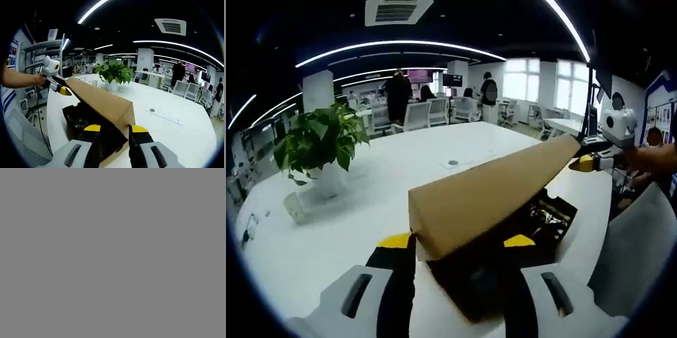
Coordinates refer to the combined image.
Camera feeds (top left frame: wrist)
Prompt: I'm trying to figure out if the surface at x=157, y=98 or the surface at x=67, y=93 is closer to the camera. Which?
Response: The surface at x=67, y=93.

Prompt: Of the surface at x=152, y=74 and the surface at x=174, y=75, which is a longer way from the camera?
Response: The surface at x=152, y=74.

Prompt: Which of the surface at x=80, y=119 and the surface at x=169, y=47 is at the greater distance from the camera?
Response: The surface at x=169, y=47.

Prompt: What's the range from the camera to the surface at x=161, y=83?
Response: Approx. 2.83 m.

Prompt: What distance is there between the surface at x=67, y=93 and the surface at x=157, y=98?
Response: Approx. 0.72 m.

